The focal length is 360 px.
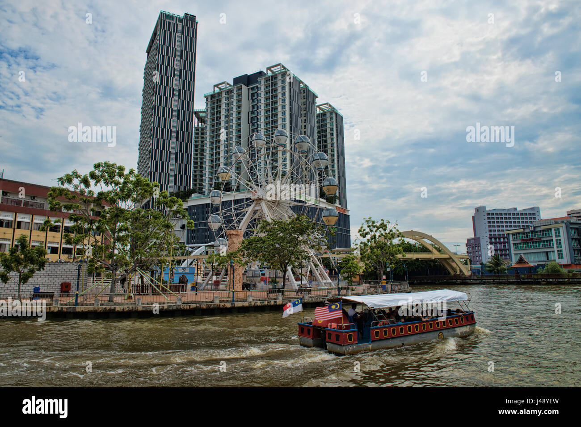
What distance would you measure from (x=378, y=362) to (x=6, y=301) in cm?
2825

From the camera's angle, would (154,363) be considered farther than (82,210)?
No

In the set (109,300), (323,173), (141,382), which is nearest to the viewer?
(141,382)

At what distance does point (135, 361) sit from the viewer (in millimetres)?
14195

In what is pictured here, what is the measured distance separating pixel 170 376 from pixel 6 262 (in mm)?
23059

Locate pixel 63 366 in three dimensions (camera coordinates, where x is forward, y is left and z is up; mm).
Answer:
(13641, 8674, -5862)

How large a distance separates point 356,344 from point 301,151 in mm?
34857

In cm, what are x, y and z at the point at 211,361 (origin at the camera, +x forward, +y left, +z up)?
(1424, 317, -592)

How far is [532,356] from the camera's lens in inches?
606

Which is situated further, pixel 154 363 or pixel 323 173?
pixel 323 173

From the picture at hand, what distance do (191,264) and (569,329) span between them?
211 ft

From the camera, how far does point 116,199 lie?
3019cm

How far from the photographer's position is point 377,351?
52.7 feet

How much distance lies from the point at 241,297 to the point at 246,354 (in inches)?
738

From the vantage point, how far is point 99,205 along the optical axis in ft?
100.0

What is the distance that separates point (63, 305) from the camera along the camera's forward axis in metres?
26.9

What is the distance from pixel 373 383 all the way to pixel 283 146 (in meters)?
35.9

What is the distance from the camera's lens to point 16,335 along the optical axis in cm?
2020

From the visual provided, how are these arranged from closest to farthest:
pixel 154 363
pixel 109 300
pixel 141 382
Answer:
pixel 141 382 → pixel 154 363 → pixel 109 300

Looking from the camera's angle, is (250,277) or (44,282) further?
(250,277)

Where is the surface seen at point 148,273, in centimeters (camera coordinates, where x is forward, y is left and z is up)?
(4016, 1598, -679)

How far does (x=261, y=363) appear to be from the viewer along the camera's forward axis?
1391 cm

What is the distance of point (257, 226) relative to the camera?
45969mm
